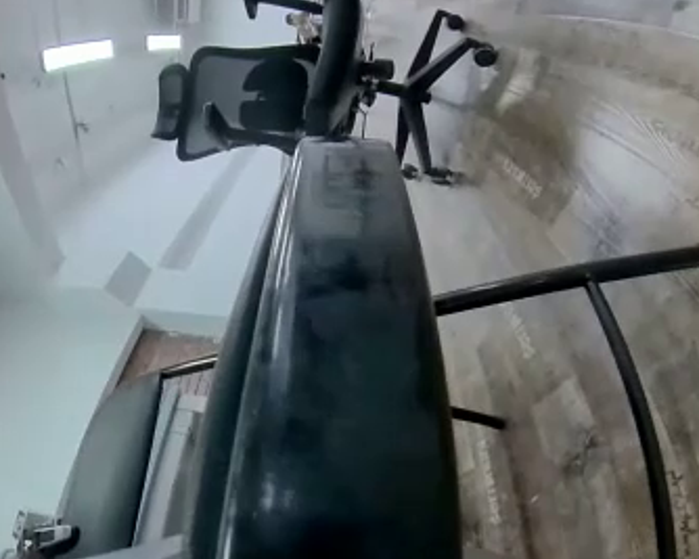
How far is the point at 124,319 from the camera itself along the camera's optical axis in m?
1.80

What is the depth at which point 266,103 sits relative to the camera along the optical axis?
1260mm

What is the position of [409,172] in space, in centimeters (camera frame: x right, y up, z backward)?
(25.8, 46.4, -142.6)

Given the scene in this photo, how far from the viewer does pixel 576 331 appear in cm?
46.2

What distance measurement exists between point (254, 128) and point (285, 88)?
20.3 cm

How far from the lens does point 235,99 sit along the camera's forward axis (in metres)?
1.27

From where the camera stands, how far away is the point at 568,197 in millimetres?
542

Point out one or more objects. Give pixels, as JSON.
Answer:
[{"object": "seat", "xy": [118, 465]}, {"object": "black frame tube", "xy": [630, 388]}]

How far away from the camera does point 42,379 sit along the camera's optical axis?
1303 millimetres

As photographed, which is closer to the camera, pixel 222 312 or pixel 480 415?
pixel 480 415

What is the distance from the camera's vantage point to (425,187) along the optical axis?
51.58 inches

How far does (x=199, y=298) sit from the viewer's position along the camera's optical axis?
1979 mm

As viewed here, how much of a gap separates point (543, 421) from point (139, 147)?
233.92 inches

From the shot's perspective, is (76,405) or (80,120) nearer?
(76,405)

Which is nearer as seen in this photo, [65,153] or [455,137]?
[455,137]

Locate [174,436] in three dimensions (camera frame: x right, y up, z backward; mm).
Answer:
(-466, -399, -688)

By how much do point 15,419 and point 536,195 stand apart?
2405 millimetres

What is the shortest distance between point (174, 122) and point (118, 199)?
259.9 centimetres
